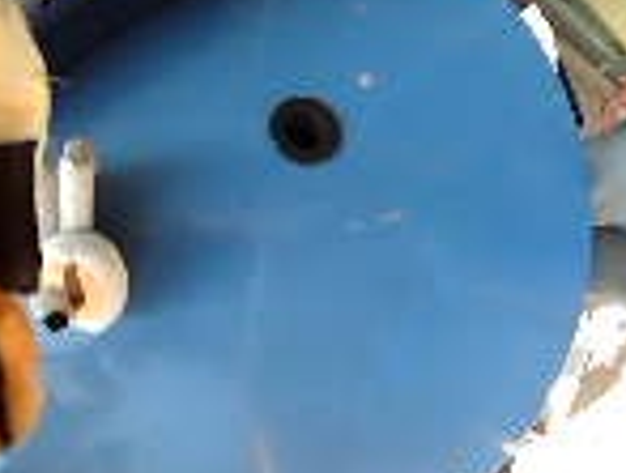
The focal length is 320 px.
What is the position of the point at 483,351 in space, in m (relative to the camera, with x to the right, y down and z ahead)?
(0.220, 0.139, 0.360)

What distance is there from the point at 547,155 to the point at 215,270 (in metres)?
0.512

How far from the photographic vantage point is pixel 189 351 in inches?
10.56

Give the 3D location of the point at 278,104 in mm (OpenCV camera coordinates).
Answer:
(-34, -134, 320)

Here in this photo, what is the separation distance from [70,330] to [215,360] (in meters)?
0.140

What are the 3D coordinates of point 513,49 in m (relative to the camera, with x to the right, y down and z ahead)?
(0.326, -0.334, 0.457)

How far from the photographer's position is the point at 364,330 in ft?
1.041

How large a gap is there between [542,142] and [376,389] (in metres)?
0.457

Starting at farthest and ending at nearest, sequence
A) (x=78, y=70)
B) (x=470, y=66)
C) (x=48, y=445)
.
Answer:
(x=470, y=66) > (x=78, y=70) > (x=48, y=445)

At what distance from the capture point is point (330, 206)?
0.322 metres

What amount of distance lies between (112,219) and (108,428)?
0.638 ft

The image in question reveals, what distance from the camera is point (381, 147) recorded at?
34.8 cm

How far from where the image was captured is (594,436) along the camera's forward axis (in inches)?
61.83

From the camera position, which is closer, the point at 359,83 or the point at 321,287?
the point at 321,287

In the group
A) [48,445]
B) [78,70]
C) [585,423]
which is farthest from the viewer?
[585,423]

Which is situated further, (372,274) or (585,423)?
(585,423)

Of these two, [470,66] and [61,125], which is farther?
[470,66]

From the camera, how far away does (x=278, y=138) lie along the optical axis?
312mm

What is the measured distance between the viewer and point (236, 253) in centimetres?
29.1

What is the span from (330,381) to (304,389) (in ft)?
0.091

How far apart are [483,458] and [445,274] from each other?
278 millimetres

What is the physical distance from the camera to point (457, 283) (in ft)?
1.173

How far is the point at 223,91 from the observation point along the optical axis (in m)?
0.308
